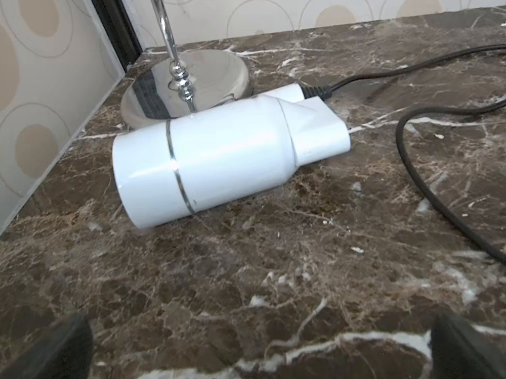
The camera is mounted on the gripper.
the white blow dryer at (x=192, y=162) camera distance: 0.220 metres
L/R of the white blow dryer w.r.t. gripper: left
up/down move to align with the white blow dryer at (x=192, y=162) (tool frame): down 0.023 metres
